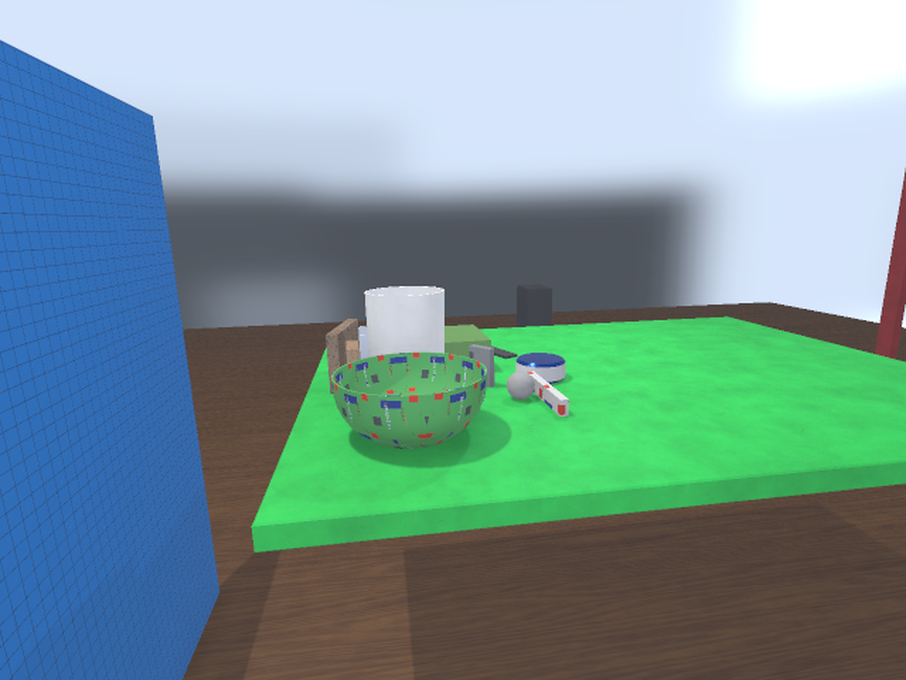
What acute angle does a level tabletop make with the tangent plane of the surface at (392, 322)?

89°

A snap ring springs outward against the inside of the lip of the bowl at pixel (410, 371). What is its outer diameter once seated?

19.3 cm

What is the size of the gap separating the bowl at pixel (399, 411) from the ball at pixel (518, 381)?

8.1 cm

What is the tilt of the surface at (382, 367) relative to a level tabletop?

84°

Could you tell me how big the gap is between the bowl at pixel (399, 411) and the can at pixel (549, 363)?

16.5 cm

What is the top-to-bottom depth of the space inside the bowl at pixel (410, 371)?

7.8 cm

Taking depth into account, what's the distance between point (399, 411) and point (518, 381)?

25.2 cm

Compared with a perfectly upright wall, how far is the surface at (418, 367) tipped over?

8°

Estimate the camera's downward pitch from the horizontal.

13°

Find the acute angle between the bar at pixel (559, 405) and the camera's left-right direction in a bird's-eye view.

79°

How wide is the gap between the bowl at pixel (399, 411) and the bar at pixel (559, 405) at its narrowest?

11.3 cm

